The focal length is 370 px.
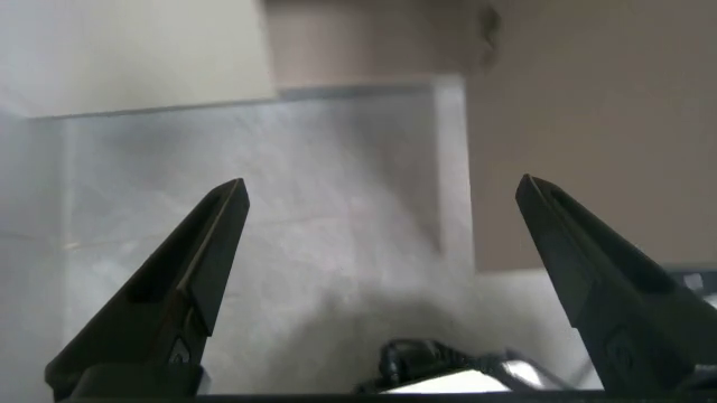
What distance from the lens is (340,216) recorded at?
2.491 feet

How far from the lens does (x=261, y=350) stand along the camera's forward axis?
683mm

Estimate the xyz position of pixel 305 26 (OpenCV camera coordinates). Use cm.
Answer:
(-9.2, -33.2, 64.4)

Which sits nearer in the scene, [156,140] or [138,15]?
[138,15]

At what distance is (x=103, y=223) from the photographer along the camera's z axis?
0.704 meters

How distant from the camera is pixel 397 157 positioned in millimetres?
799

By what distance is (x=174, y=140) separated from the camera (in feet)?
2.466

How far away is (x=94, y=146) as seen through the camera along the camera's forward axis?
72.7 centimetres

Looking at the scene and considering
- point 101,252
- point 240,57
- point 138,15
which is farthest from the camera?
point 101,252

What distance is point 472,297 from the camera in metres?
0.750

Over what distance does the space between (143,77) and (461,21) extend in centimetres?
57.5

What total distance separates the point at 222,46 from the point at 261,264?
40.4 cm

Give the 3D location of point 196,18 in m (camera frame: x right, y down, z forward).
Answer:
(-0.203, -0.245, 0.452)

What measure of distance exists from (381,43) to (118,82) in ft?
1.470

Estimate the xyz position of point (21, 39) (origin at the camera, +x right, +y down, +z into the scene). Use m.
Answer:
(-0.419, -0.215, 0.442)

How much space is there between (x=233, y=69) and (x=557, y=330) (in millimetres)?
809

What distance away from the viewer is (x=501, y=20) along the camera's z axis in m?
0.573

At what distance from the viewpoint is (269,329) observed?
693mm

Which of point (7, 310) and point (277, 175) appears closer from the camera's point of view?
point (7, 310)

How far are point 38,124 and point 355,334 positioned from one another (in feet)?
2.281

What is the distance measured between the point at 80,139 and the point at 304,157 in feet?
1.498

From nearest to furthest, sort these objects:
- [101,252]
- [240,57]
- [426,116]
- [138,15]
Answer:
[138,15]
[240,57]
[101,252]
[426,116]
